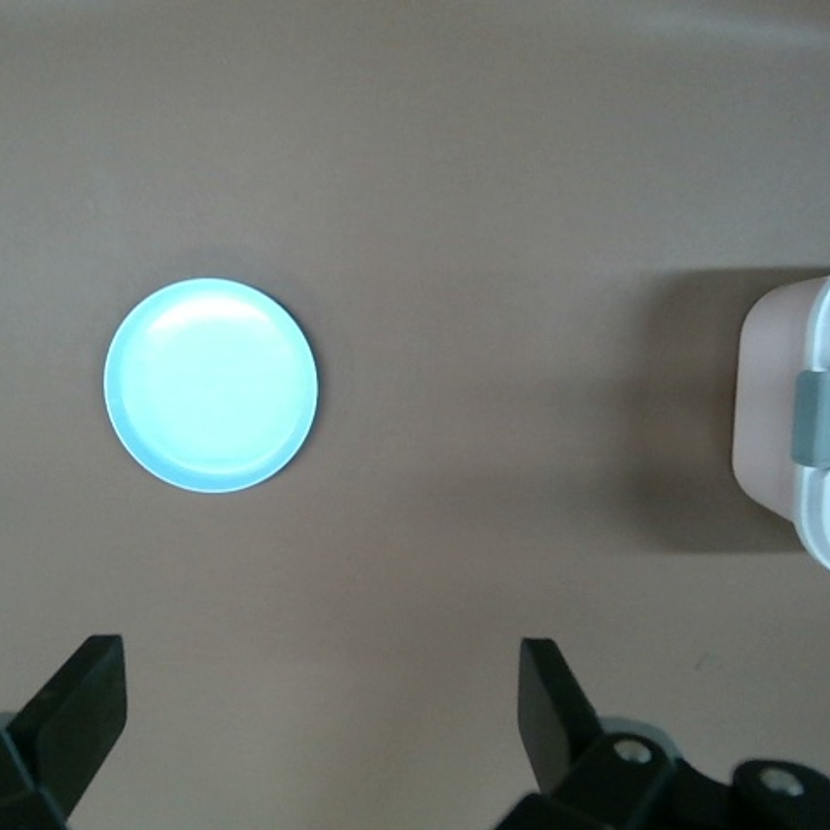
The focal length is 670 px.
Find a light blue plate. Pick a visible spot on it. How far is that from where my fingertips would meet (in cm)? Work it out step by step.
Where the fingertips would meet: at (321, 675), depth ≈ 16.4 cm
Light blue plate: at (210, 370), depth ≈ 58.8 cm
Ahead = object depth − fingertip depth = 58.8 − 16.4 = 42.4 cm
Right of the fingertips ≈ -12.4 cm
Down from the fingertips ≈ -10.7 cm
Distance = √(ahead² + right² + down²) = √(42.4² + (-12.4)² + (-10.7)²) = 45.5 cm
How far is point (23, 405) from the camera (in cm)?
59.9
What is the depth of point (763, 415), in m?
0.528
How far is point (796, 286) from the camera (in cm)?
52.4
